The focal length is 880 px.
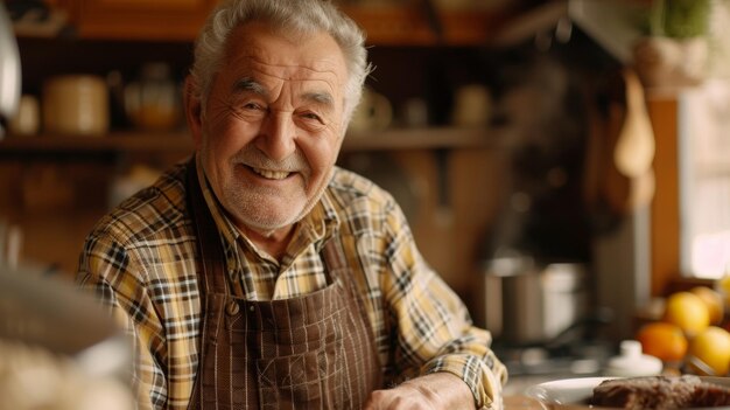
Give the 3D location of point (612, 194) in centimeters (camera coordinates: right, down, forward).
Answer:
(87, -4, 308)

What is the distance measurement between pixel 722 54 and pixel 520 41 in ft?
2.85

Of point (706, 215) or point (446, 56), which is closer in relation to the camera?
point (706, 215)

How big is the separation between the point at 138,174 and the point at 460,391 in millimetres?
2289

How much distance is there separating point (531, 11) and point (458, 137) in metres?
0.59

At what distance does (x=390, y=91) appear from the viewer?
390 cm

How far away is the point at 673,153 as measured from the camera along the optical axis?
3.12 m

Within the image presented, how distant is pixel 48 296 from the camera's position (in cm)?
57

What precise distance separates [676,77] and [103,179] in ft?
7.23

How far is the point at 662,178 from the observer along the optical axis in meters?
3.15

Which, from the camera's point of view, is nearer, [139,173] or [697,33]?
[697,33]

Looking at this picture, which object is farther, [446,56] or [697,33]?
[446,56]

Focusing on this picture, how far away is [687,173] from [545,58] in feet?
2.69

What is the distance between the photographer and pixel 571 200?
3.73 m

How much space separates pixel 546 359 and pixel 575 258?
31.3 inches

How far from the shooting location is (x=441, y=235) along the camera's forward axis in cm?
393

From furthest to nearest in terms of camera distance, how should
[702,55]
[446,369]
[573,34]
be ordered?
[573,34] → [702,55] → [446,369]

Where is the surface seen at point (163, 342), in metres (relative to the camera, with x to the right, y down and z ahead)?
(-0.31, 0.21, 1.35)

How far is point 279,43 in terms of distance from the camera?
1.43 meters

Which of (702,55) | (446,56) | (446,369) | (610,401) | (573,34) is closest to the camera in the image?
(610,401)

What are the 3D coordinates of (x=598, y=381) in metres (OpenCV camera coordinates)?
(0.30, 0.22, 1.11)

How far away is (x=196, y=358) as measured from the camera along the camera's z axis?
1371 mm

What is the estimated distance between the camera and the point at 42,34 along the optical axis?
3.21m
